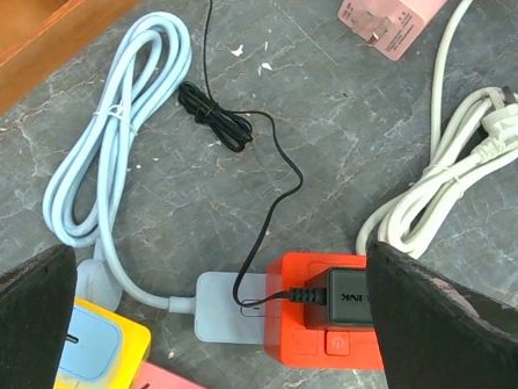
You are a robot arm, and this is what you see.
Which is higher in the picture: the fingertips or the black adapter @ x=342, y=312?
the fingertips

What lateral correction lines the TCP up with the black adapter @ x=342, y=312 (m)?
right: 0.052 metres

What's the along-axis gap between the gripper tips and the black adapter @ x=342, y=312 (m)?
0.016 metres

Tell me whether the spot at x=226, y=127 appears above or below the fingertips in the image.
above

